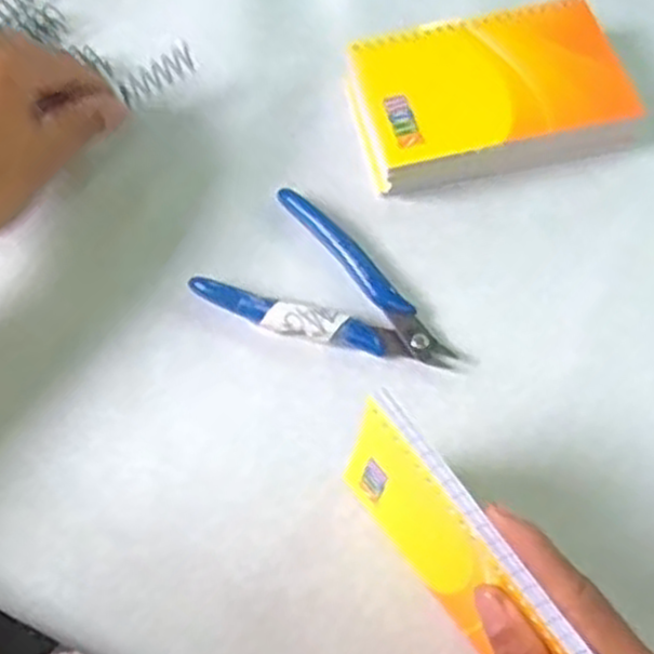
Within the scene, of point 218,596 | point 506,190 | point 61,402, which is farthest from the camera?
point 506,190

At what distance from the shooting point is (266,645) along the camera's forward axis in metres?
0.34

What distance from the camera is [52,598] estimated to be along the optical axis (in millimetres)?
356

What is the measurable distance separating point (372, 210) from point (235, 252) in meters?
0.07

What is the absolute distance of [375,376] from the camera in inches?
15.43

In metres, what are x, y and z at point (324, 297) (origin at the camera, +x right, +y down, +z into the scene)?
(-0.001, -0.014, 0.403)

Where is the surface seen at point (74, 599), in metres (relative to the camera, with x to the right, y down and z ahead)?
(-0.105, 0.113, 0.355)

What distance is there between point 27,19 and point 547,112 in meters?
0.28

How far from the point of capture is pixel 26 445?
38.3cm

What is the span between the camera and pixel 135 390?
0.39 m

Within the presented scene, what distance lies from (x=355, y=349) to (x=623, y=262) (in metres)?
0.14

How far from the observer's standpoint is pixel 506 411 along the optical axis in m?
0.38

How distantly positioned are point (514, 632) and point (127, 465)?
18.4 centimetres

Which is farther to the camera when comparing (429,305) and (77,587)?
(429,305)

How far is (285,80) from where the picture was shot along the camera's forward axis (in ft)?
1.54

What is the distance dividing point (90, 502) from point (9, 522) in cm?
3.4

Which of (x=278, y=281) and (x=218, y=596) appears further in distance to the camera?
(x=278, y=281)

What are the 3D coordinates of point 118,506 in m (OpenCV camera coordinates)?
(-0.090, 0.078, 0.371)

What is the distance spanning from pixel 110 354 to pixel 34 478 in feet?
0.21

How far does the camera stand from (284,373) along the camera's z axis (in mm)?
395

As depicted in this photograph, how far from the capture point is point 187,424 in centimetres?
38.7

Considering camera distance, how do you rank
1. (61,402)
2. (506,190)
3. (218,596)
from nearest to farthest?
(218,596)
(61,402)
(506,190)

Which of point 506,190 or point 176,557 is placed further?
point 506,190
